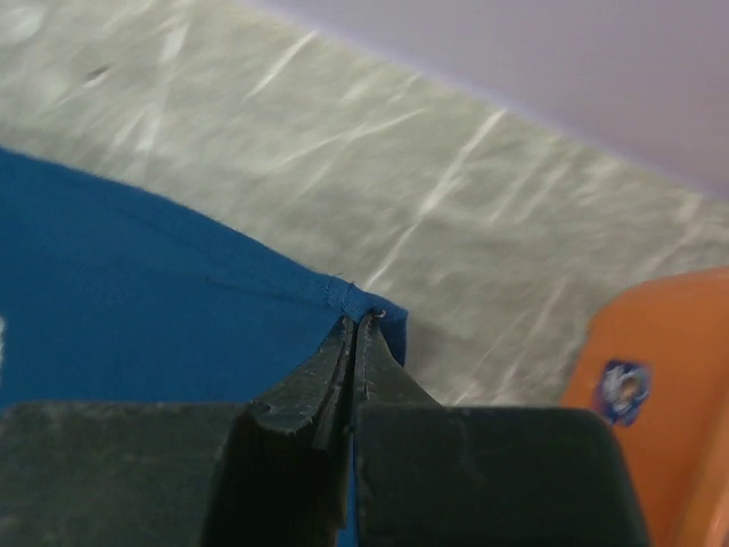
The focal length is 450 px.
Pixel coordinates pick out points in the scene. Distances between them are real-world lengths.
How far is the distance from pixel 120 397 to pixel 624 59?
1.166 feet

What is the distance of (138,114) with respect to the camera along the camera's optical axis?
1.016 ft

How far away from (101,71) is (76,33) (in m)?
0.033

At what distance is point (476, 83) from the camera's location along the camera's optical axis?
31.7cm

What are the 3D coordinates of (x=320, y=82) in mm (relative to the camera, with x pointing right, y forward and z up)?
(-38, 321, 135)

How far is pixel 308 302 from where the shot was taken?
0.293 m

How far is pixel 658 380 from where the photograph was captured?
0.678 ft

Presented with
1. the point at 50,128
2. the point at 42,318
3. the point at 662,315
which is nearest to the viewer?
the point at 662,315

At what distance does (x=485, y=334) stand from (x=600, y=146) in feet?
0.538

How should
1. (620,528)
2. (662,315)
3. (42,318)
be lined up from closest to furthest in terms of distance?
(620,528)
(662,315)
(42,318)

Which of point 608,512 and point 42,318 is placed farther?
point 42,318

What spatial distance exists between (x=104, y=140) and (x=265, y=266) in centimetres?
14.5

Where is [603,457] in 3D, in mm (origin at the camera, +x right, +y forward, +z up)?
(16, 32, -13)

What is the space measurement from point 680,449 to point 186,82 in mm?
353

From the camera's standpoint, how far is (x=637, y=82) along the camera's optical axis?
25.7 centimetres

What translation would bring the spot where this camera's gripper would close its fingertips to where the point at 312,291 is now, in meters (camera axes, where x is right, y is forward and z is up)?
(-0.035, 0.146, 0.005)

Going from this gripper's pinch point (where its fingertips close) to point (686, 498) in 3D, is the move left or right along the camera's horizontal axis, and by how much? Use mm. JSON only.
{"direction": "right", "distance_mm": 118}

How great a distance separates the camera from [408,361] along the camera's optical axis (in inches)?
12.13

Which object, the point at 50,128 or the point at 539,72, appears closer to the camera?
the point at 539,72

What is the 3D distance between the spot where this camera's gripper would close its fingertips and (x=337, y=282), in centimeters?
15.8

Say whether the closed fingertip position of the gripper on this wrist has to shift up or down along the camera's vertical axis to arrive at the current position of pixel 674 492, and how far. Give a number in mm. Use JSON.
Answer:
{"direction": "down", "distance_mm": 65}

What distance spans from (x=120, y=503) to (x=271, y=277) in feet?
0.880

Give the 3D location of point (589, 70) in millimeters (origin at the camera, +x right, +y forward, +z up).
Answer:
(128, 262, 119)

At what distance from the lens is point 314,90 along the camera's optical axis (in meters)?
0.320

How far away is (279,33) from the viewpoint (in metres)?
0.322

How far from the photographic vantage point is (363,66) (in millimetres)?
324
